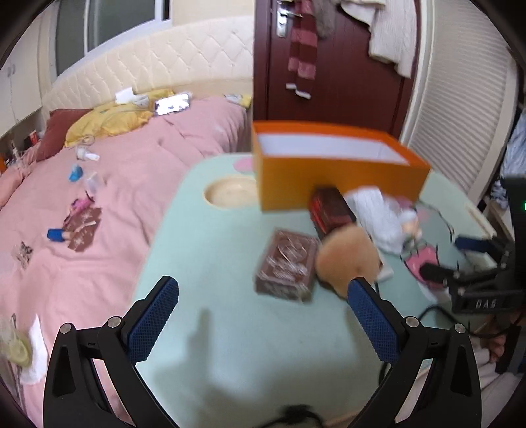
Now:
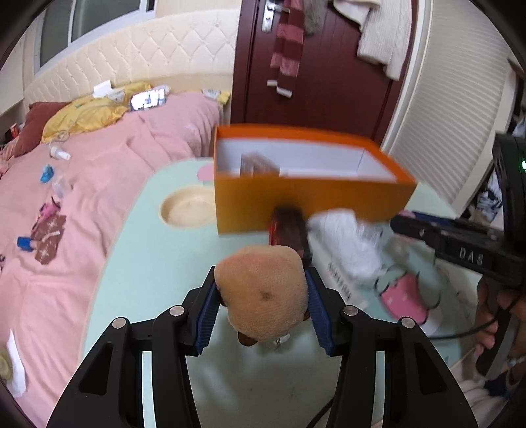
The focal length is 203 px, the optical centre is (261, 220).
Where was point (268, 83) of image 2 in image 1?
[287, 86]
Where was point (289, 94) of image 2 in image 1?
[308, 96]
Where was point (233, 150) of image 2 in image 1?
[269, 142]
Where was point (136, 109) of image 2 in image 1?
[161, 113]
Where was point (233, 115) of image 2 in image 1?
[256, 118]
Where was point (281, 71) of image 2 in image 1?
[299, 74]
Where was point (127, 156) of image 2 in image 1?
[161, 155]
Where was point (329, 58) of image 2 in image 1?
[343, 59]
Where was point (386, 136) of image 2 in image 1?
[402, 133]
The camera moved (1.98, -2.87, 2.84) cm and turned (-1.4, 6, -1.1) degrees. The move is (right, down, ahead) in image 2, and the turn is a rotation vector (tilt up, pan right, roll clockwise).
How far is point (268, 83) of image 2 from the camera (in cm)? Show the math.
Same point in image 1: (287, 86)
Lens distortion: too large to triangulate
Estimated depth ≈ 72.4 cm
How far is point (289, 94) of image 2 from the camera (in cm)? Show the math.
Same point in image 1: (308, 96)
Lens distortion: too large to triangulate
Estimated depth ≈ 70.8 cm
